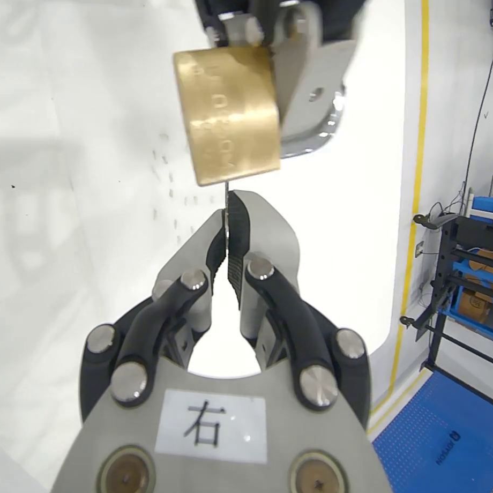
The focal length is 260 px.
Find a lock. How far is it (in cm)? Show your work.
Position in the image: (226, 90)
Endpoints: (220, 47), (239, 177)
Size in pixels = √((239 - 220)² + (177 - 47)²) = 131 px
Actual size ≈ 4.5 cm
Depth = focal length · actual size / size in pixels = 260 · 4.5 / 131 = 8.9 cm
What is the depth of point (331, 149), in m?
0.302
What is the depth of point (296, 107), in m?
0.087
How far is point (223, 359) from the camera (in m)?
0.313
